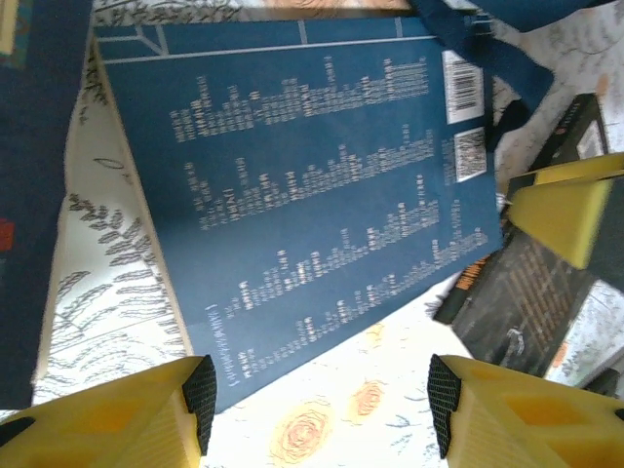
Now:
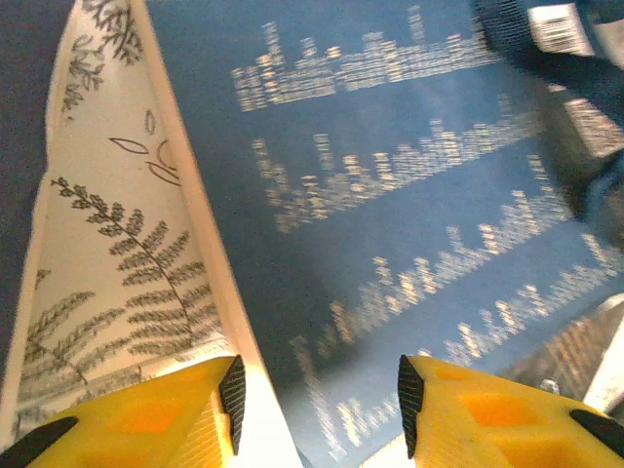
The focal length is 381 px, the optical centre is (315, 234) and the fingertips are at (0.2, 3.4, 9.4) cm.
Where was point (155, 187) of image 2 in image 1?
[130, 192]
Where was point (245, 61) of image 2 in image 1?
[180, 105]
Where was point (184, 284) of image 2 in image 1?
[158, 265]
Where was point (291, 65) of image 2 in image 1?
[217, 107]
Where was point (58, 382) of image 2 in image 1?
[66, 338]
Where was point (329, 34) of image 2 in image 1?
[251, 82]
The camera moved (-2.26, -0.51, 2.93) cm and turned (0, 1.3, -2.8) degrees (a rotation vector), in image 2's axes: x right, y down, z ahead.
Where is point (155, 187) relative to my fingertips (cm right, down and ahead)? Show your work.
In image 1: (130, 192)
Lens distortion: small
Corrected for the turn = (130, 192) rotated by (0, -1.3, 2.8) degrees = (122, 182)
Disparity in x = 122 - 155 = -33 px
Pixels from centre = 122 - 315 = -193 px
Depth = (focal length * move right - pixels from centre * move ahead) / disparity = (381 * (-2.26) - (-193) * 2.93) / (-33) = (-861.06 - (-565.49)) / (-33) = -295.57 / (-33) = 9.0 cm
Right of the camera = (x - centre x) * depth / focal length = (155 - 315) * 9.0 / 381 = -3.8 cm
Down from the camera = (y - centre y) * depth / focal length = (187 - 234) * 9.0 / 381 = -1.1 cm
From the fingertips = (right, down, depth) - fingertips = (-3.8, -1.1, 9.0) - (0.2, 3.4, 9.4) = (-4.0, -4.5, -0.4) cm
Between the fingers? no
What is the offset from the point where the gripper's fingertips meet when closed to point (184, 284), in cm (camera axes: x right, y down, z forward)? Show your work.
In image 1: (158, 265)
Lens distortion: small
Corrected for the turn = (158, 265) rotated by (0, -1.3, 2.8) degrees = (146, 257)
Disparity in x = 146 - 184 = -38 px
Pixels from centre = 146 - 315 = -169 px
Depth = (focal length * move right - pixels from centre * move ahead) / disparity = (381 * (-2.26) - (-169) * 2.93) / (-38) = (-861.06 - (-495.17)) / (-38) = -365.89 / (-38) = 9.6 cm
Right of the camera = (x - centre x) * depth / focal length = (184 - 315) * 9.6 / 381 = -3.3 cm
Down from the camera = (y - centre y) * depth / focal length = (284 - 234) * 9.6 / 381 = 1.3 cm
From the fingertips = (right, down, depth) - fingertips = (-3.3, 1.3, 9.6) - (0.2, 3.4, 9.4) = (-3.5, -2.1, 0.2) cm
Between the fingers? no
